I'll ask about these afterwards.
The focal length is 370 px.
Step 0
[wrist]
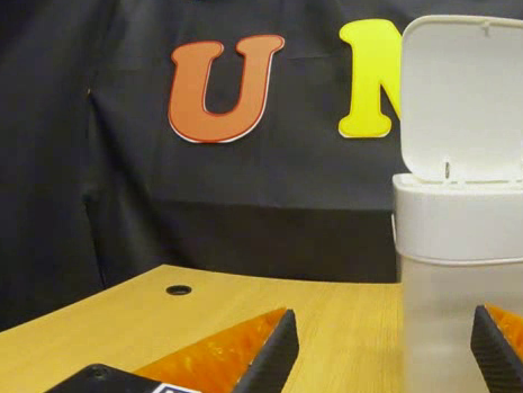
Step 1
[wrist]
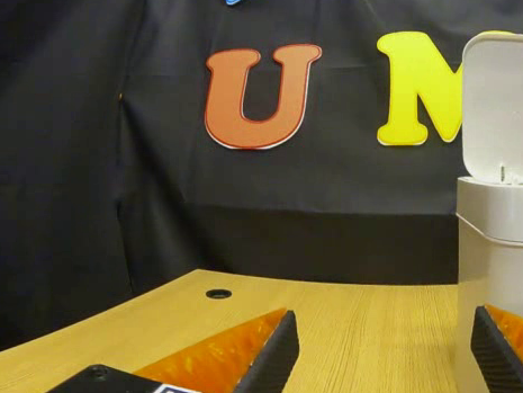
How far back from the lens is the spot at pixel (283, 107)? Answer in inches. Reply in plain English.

Around 31.2 inches.

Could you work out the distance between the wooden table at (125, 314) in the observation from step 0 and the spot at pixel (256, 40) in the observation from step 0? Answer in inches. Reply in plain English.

Estimated: 27.3 inches.

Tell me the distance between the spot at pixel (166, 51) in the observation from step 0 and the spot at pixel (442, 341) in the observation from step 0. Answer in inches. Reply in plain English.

approx 36.3 inches

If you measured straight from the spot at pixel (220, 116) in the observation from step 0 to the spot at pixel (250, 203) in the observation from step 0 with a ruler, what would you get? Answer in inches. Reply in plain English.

They're about 9.0 inches apart.

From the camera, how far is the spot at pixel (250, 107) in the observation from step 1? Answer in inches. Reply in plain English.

32.5 inches from the camera.

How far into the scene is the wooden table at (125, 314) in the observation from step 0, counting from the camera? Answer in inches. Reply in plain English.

The camera is 22.6 inches from the wooden table at (125, 314) in the observation from step 0.

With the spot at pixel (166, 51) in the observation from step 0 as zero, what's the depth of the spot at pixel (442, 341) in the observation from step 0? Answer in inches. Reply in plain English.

Depth difference is -26.2 inches.

